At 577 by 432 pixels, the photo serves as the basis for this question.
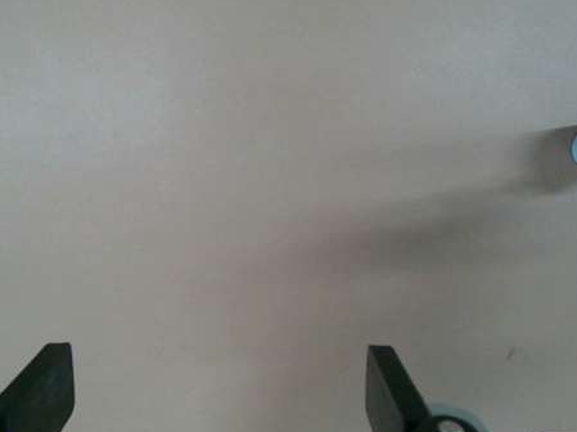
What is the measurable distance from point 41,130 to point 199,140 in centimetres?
19.0

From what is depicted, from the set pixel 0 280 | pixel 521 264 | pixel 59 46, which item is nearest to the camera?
pixel 59 46

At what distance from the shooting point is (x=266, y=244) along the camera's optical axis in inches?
24.36

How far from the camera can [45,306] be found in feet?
1.998

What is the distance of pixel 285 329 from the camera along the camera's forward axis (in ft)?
2.106

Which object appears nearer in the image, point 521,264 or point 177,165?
point 177,165

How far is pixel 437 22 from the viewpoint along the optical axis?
0.586m

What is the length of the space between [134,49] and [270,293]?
0.339 m

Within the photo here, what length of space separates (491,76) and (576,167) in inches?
6.18

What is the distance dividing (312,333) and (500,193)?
291mm

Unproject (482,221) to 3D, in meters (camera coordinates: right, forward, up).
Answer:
(0.239, 0.637, -0.006)

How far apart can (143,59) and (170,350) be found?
14.22 inches

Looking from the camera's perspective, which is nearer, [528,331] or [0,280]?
[0,280]

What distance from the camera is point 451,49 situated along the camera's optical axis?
1.947ft

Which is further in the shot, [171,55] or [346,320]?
[346,320]

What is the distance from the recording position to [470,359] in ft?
2.201

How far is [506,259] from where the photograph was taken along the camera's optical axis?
0.649 meters

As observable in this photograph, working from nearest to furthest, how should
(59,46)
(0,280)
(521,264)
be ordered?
(59,46)
(0,280)
(521,264)

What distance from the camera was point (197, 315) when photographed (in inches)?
24.74

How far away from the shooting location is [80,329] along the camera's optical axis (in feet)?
2.030

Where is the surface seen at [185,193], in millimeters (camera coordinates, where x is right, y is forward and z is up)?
(-125, 598, 27)

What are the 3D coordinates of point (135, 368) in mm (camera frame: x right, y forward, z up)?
(-196, 634, -195)
